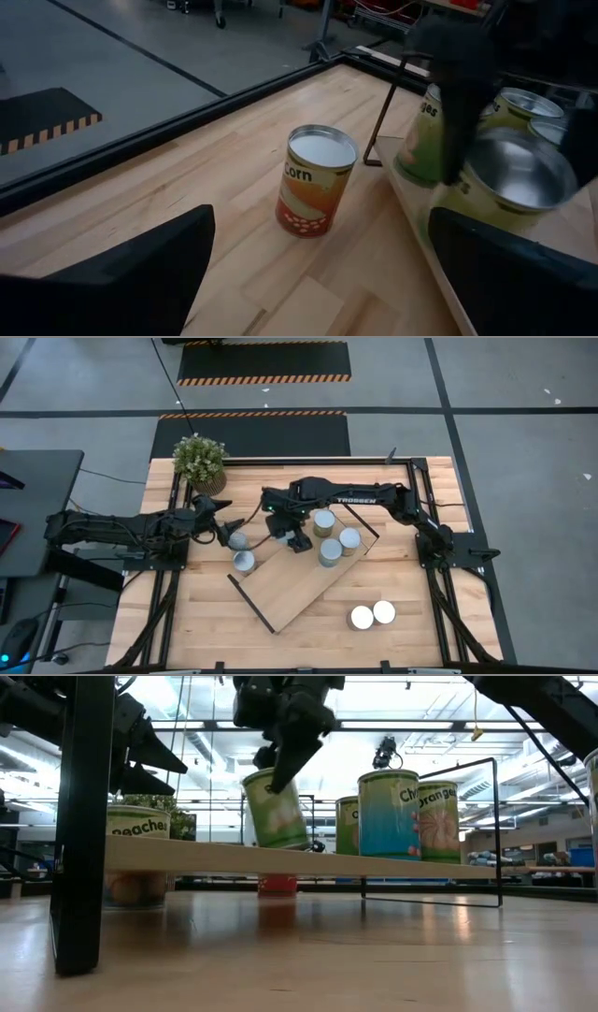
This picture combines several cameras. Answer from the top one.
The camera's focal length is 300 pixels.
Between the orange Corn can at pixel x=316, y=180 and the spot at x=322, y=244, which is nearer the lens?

orange Corn can at pixel x=316, y=180

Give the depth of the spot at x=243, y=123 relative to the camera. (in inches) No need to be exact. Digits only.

18

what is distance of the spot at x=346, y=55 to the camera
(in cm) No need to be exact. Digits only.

74

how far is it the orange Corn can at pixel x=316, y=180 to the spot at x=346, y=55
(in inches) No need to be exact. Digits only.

22

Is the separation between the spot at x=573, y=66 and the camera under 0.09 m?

no

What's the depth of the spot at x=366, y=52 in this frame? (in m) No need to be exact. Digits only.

0.78

